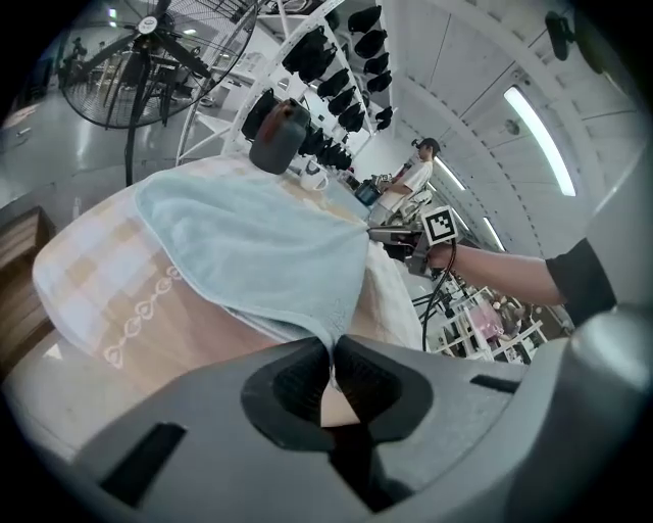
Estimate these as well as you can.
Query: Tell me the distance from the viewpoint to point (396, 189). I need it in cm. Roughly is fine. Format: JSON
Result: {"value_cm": 142}
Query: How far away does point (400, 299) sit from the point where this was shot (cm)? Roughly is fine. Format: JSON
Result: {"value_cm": 41}
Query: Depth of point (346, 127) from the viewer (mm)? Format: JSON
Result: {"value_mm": 1162}
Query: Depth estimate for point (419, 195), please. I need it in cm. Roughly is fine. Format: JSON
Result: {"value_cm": 140}
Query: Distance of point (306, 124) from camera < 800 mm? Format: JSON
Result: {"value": true}
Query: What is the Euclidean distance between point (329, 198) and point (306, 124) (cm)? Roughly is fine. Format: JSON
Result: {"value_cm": 30}
